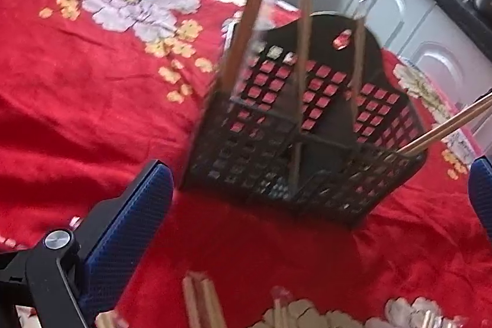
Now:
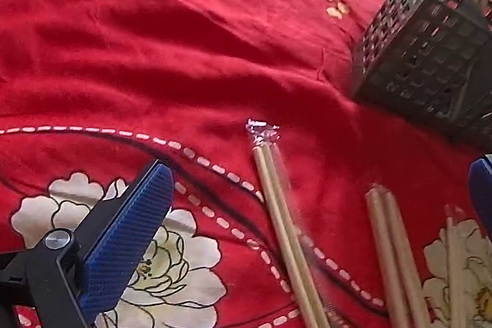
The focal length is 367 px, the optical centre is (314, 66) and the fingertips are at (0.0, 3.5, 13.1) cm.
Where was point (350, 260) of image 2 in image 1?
out of view
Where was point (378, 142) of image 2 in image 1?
[196, 231]
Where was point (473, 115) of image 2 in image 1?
[310, 191]
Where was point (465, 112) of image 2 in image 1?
[300, 190]
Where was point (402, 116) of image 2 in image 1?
[233, 200]
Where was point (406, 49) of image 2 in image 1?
[213, 142]
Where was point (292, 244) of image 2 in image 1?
[106, 326]
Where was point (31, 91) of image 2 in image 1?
out of view
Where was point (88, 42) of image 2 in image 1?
out of view
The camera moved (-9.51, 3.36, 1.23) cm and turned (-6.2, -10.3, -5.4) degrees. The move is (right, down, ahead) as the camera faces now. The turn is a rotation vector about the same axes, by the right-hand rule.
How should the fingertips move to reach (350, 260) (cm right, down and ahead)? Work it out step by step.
Match in image 1: out of view, so can't triangulate
Depth ≈ 18.3 cm
Right of the camera ≈ 2.0 cm
Down from the camera ≈ 10.9 cm
From the fingertips = (right, down, depth) - fingertips = (2.0, 10.9, 18.3) - (0.0, 3.5, 13.1) = (2.0, 7.4, 5.2) cm
Between the fingers? no
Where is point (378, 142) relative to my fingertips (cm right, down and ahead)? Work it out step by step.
Match in image 1: (196, 231)
Lens distortion: too large to triangulate
Depth ≈ 24.9 cm
Right of the camera ≈ 4.4 cm
Down from the camera ≈ 5.3 cm
From the fingertips = (right, down, depth) - fingertips = (4.4, 5.3, 24.9) - (0.0, 3.5, 13.1) = (4.4, 1.8, 11.8) cm
Between the fingers? no
